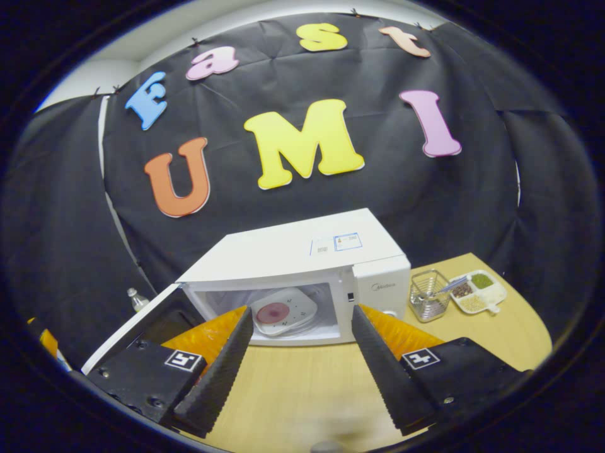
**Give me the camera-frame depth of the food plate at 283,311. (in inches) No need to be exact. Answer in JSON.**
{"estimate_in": 18}

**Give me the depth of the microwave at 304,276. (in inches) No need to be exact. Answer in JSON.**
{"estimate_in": 12}

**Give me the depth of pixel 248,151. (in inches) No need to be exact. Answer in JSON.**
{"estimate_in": 24}

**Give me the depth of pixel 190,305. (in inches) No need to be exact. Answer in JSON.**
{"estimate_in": 13}

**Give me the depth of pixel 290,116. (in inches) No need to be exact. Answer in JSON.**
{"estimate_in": 23}

